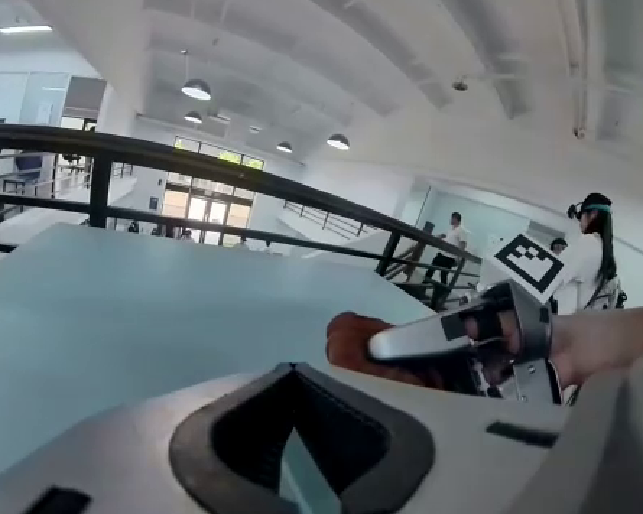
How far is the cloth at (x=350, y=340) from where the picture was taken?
around 0.18 m

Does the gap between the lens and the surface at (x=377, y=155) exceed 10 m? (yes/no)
no

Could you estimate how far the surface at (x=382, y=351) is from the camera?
around 0.16 m

